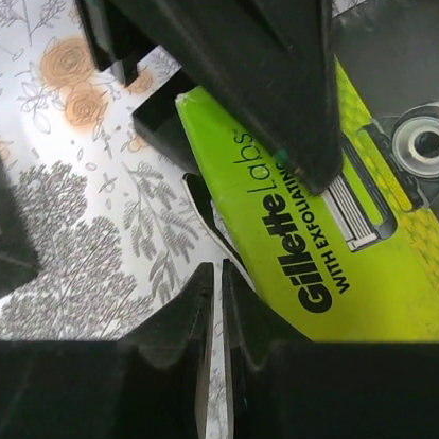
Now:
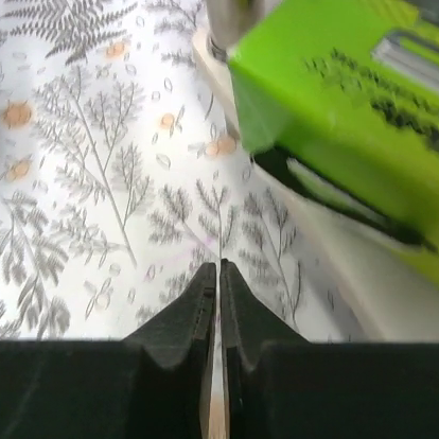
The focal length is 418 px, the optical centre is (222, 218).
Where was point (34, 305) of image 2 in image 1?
[166, 282]
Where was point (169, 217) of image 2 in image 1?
hidden
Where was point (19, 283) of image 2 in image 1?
[149, 258]
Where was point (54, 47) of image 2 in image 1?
hidden
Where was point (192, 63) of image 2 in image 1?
hidden
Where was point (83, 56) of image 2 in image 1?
hidden
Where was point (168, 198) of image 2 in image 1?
hidden
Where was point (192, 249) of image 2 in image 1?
hidden
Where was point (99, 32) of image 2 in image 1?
out of view
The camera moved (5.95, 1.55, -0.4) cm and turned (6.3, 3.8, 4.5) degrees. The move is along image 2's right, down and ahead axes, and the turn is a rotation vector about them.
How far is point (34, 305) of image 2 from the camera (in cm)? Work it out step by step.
Same point in image 1: (166, 282)
Lens distortion: small
With the camera's turn undone = (166, 282) rotated by (-6.3, -3.8, -4.5) degrees = (143, 337)
Disparity in x = 143 − 34 = 109 px
Pixels from centre = 143 − 222 = -79 px
Depth = (focal length × move right − pixels from centre × move ahead) / disparity = (418 × 5.95 − (-79) × (-0.4)) / 109 = (2487.1 − 31.6) / 109 = 2455.5 / 109 = 22.5 cm
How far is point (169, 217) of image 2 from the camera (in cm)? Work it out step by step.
Same point in image 1: hidden, so can't triangulate
Estimated depth ≈ 23.4 cm
